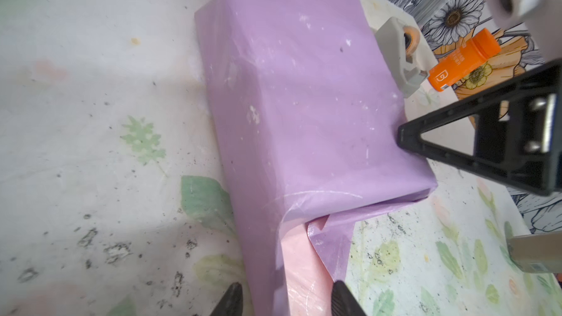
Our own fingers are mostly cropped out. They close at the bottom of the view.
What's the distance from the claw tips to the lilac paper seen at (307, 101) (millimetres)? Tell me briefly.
My estimate: 97 millimetres.
